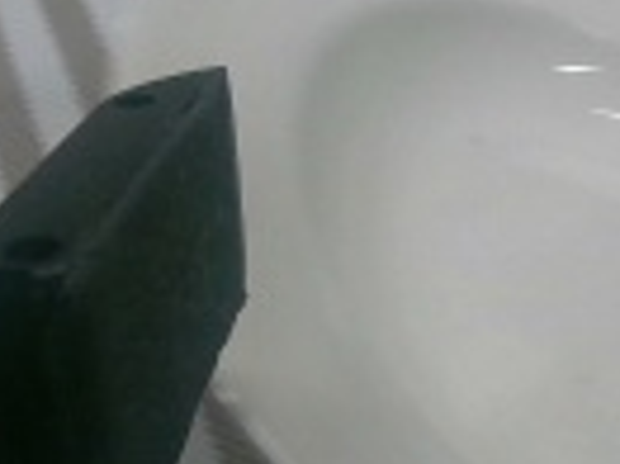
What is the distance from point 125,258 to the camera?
84 millimetres

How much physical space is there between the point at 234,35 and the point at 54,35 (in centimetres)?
11.9

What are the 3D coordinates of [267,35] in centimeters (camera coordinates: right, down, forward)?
(-0.7, -3.5, 18.8)

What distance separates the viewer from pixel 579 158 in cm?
22.7

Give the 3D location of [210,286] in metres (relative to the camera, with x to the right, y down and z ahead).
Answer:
(-0.009, 0.005, 0.103)

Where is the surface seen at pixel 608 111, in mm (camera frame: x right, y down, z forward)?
(69, -28, 230)

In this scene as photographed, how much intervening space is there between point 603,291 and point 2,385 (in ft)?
0.513

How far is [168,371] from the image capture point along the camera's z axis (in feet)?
0.303

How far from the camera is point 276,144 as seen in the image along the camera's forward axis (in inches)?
6.98

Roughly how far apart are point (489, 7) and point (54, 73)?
11.7 cm

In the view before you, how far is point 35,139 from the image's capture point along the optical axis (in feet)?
0.871

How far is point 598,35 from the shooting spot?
0.230 meters

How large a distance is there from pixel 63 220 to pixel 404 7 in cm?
14.3

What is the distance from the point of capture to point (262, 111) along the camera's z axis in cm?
17.9

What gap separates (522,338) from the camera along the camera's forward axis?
202 mm

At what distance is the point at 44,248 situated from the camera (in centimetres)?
8.0
